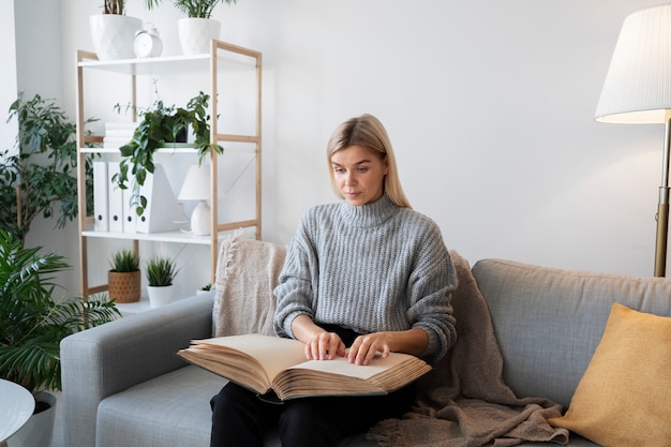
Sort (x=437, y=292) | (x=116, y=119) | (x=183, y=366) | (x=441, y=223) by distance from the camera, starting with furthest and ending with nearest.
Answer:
(x=116, y=119) → (x=441, y=223) → (x=183, y=366) → (x=437, y=292)

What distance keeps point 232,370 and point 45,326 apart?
101 cm

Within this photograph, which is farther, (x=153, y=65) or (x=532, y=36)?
(x=153, y=65)

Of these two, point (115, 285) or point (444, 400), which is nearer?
point (444, 400)

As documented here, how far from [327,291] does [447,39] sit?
117cm

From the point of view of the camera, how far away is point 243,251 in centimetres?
211

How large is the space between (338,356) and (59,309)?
3.71 feet

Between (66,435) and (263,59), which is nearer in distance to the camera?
(66,435)

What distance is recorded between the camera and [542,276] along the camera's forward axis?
1.80 m

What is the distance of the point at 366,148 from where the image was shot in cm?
171

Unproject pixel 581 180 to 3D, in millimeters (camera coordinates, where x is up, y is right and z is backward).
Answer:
(145, 833, -2283)

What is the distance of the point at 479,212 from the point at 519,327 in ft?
2.52

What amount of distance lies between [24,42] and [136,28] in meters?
0.66

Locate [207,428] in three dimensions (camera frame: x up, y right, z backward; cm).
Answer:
(-48, -30, -158)

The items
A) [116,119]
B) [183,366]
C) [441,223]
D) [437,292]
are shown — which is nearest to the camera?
[437,292]

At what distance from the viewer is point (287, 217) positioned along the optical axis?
2799mm

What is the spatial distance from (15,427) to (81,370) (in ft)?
1.07

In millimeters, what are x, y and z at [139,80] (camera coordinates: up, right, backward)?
(646, -887, -3059)

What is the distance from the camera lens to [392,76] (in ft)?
8.33

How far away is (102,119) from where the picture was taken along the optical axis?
316cm

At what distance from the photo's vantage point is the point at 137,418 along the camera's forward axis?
1.67 metres

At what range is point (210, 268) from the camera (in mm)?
2967

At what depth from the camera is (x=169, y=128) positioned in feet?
8.93
